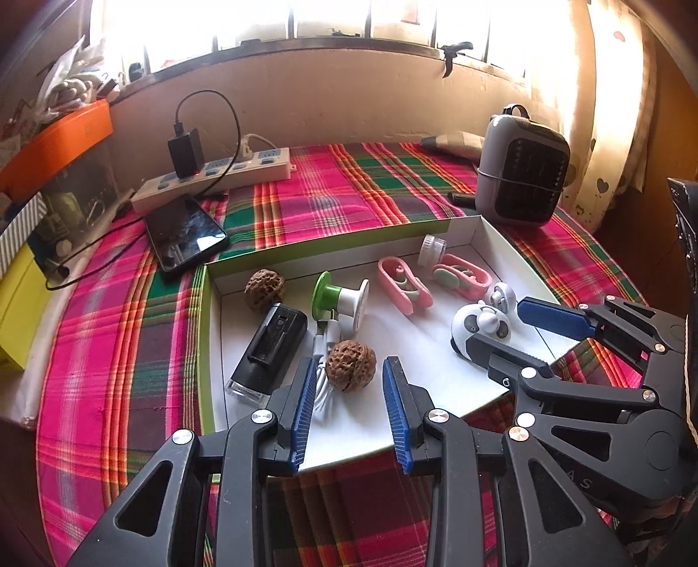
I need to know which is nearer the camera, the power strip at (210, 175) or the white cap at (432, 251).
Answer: The white cap is closer to the camera.
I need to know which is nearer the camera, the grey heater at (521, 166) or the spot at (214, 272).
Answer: The spot at (214, 272) is closer to the camera.
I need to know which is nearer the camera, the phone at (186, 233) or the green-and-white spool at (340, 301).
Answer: The green-and-white spool is closer to the camera.
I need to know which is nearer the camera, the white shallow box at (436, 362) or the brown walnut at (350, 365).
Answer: The brown walnut is closer to the camera.
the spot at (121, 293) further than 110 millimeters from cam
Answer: Yes.
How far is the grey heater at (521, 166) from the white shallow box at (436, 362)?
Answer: Approximately 22.5 centimeters.
